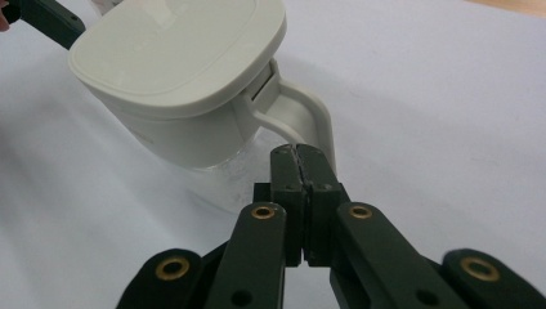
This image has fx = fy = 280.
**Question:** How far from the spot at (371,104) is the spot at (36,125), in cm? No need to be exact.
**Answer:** About 32 cm

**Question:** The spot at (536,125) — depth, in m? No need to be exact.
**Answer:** About 0.18 m

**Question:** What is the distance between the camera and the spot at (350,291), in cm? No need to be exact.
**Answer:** About 6 cm

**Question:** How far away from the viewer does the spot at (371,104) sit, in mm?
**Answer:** About 217 mm

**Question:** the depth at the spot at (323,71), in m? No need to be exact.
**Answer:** About 0.25 m

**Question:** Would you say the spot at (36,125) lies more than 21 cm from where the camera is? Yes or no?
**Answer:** Yes

